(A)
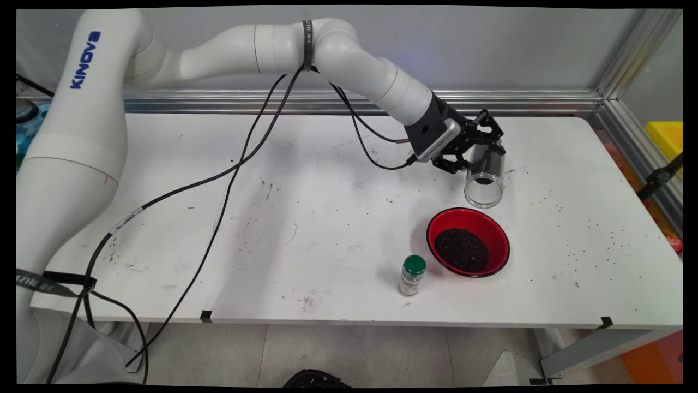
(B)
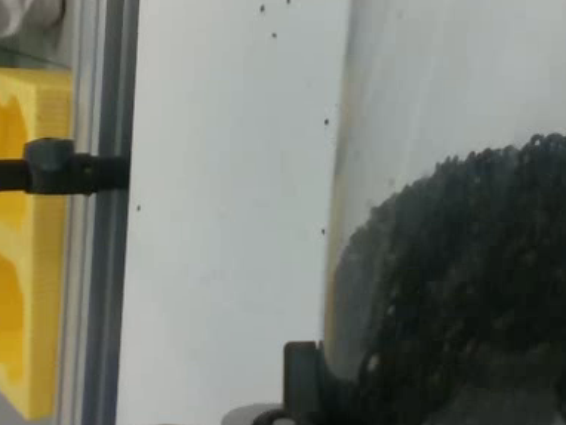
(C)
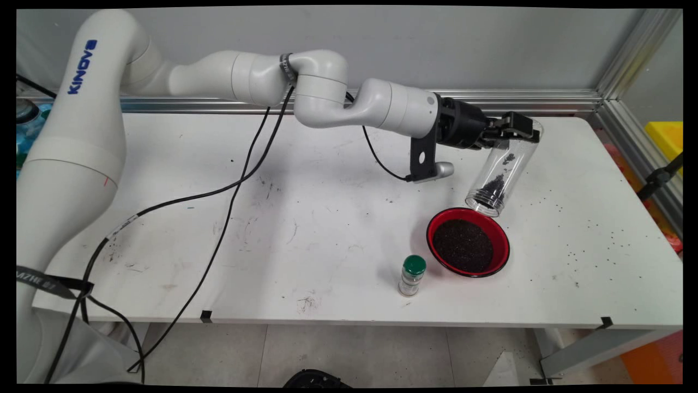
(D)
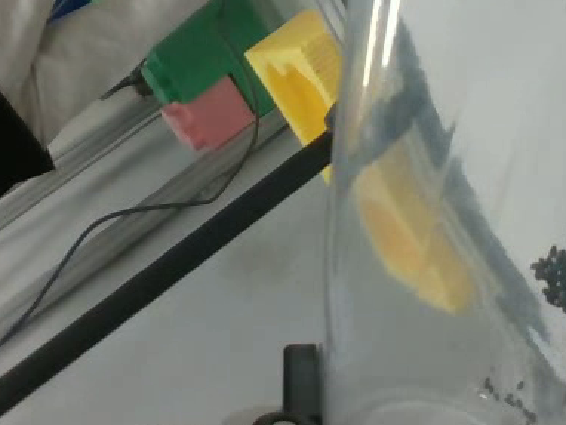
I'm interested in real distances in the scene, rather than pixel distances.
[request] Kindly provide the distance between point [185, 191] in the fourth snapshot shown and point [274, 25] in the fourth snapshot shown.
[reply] The Euclidean distance from point [185, 191] in the fourth snapshot shown to point [274, 25] in the fourth snapshot shown measures 48.8 centimeters.
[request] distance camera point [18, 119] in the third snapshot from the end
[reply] The distance between the camera and point [18, 119] in the third snapshot from the end comes out to 81.4 centimeters.
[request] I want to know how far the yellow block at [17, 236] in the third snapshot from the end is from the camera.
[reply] The range from the camera to the yellow block at [17, 236] in the third snapshot from the end is 79.1 centimeters.
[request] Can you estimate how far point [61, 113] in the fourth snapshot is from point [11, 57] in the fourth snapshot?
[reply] The vector from point [11, 57] in the fourth snapshot to point [61, 113] in the fourth snapshot has a length of 16.0 centimeters.
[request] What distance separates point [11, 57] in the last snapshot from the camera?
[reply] From the look of it, point [11, 57] in the last snapshot is 177.6 centimeters from the camera.
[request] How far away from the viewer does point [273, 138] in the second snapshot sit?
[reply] From the lens, point [273, 138] in the second snapshot is about 45.4 centimeters away.
